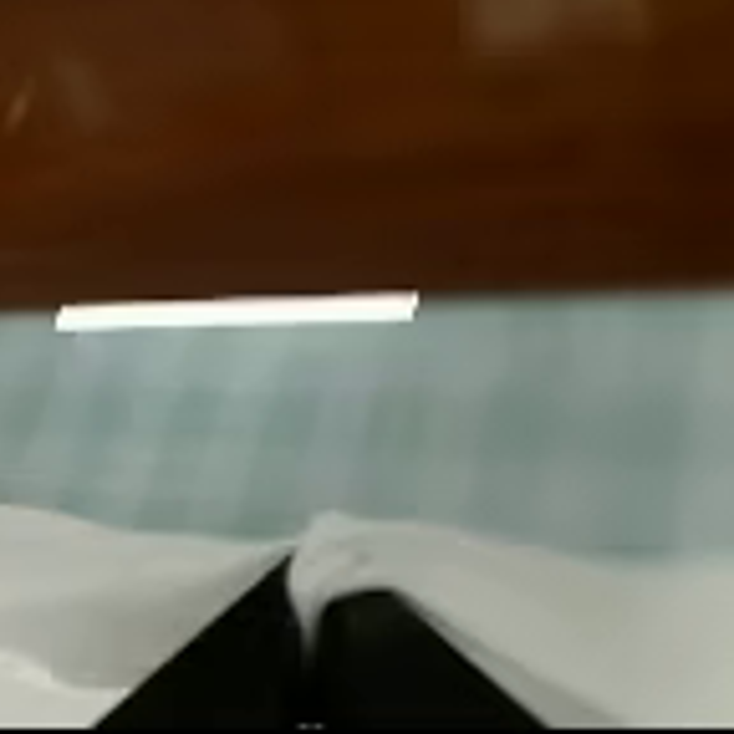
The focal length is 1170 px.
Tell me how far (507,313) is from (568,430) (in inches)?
3.33

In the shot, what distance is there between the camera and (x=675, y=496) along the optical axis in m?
0.622

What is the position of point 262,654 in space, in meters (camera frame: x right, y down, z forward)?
(-0.013, 0.037, 0.150)

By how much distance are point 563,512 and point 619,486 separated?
1.30 inches

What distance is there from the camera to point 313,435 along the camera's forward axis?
0.728 m

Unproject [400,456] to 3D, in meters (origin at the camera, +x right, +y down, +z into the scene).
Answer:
(0.020, 0.053, 0.698)

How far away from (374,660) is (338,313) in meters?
0.604

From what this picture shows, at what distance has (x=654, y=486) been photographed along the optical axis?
2.064ft

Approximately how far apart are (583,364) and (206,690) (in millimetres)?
554

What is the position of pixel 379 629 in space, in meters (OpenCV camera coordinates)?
(0.002, 0.036, 0.161)

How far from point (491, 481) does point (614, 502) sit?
0.071m

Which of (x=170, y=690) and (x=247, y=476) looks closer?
(x=170, y=690)

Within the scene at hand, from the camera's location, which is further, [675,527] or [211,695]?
[675,527]

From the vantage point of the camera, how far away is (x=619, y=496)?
63.5 centimetres

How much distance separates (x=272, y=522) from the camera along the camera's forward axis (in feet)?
2.293

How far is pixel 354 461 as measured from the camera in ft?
2.326

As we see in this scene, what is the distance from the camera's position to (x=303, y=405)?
0.741 metres

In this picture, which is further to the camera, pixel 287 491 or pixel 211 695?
pixel 287 491

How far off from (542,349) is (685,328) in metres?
0.081

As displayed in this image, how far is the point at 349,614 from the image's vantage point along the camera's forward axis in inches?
6.68

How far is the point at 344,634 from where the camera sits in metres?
0.167
